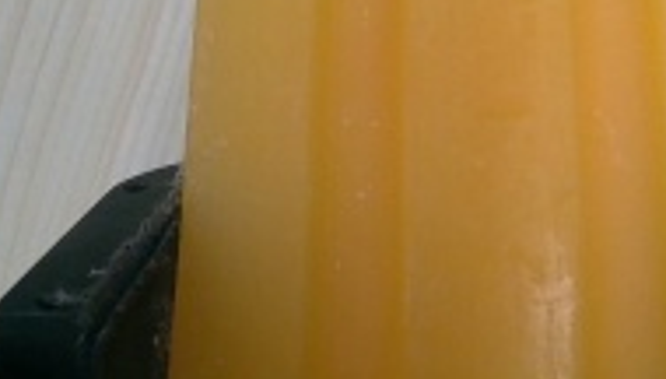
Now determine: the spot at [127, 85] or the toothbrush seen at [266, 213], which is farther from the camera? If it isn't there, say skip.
skip
